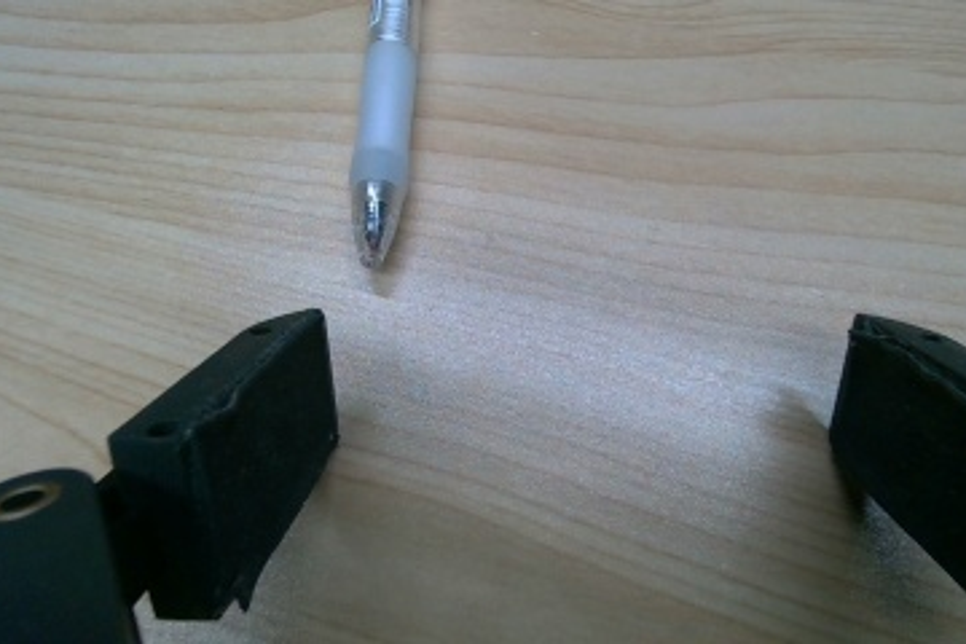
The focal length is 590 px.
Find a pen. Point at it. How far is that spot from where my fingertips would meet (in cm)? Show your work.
Where the fingertips would meet: at (579, 355), depth ~ 11.2 cm
Pen: at (382, 159), depth ~ 11.5 cm
Forward = object depth - fingertip depth = 11.5 - 11.2 = 0.3 cm
Right of the fingertips ~ -3.9 cm
Down from the fingertips ~ -3.8 cm
Straight-line distance = sqrt(forward**2 + right**2 + down**2) = sqrt(0.3**2 + (-3.9)**2 + (-3.8)**2) = 5.5 cm
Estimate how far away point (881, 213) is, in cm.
12.1
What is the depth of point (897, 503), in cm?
7.7
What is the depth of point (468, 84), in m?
0.137
